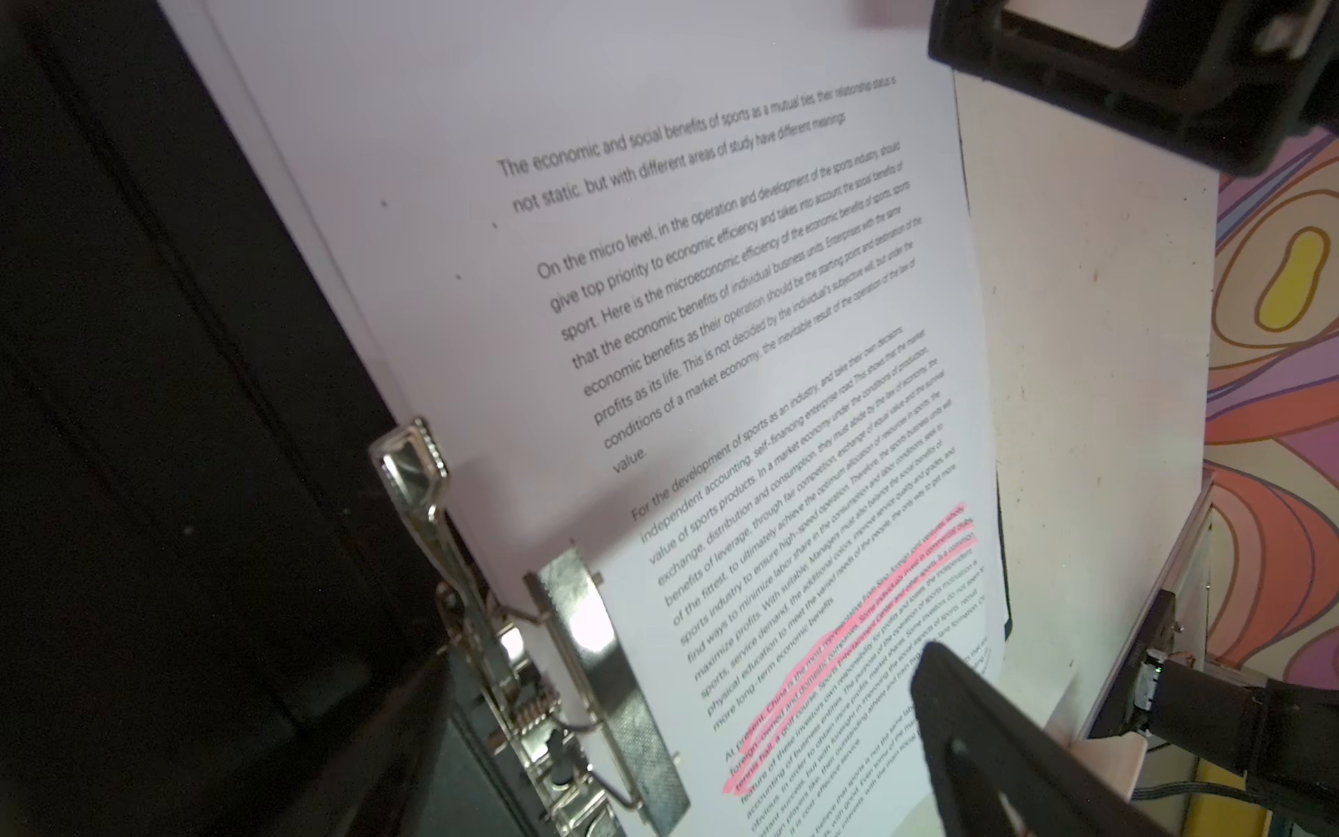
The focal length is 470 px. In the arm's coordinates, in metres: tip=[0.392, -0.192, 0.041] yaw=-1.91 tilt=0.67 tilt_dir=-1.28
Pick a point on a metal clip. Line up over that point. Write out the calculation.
Metal clip: at (602, 681)
Spot straight below the gripper: (604, 617)
Offset right in the picture ≈ -0.013 m
Offset up in the picture ≈ 0.004 m
Picture right, in the arm's axes = (cos(yaw), sin(yaw)) = (cos(-1.91), sin(-1.91)) = (-0.333, -0.943)
Picture up, in the arm's axes = (-sin(yaw), cos(yaw)) = (0.943, -0.333)
Move = offset right × picture right + offset up × picture up = -0.013 × (-0.333, -0.943) + 0.004 × (0.943, -0.333) = (0.008, 0.011) m
Target = tip + move = (0.392, -0.192) + (0.008, 0.011) = (0.400, -0.181) m
Length of the move = √(0.008² + 0.011²) = 0.014 m
Lined up before the move (within 0.02 m)? 0.014 < 0.02, so yes
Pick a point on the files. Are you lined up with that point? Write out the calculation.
Files: at (724, 326)
Spot straight below the gripper: (604, 617)
Offset right in the picture ≈ 0.037 m
Offset up in the picture ≈ 0.070 m
Picture right, in the arm's axes = (cos(yaw), sin(yaw)) = (cos(-1.91), sin(-1.91)) = (-0.333, -0.943)
Picture up, in the arm's axes = (-sin(yaw), cos(yaw)) = (0.943, -0.333)
Move = offset right × picture right + offset up × picture up = 0.037 × (-0.333, -0.943) + 0.070 × (0.943, -0.333) = (0.054, -0.058) m
Target = tip + move = (0.392, -0.192) + (0.054, -0.058) = (0.446, -0.250) m
Length of the move = √(0.054² + (-0.058)²) = 0.079 m
Lined up (within 0.02 m)? 0.079 ≥ 0.02, so no
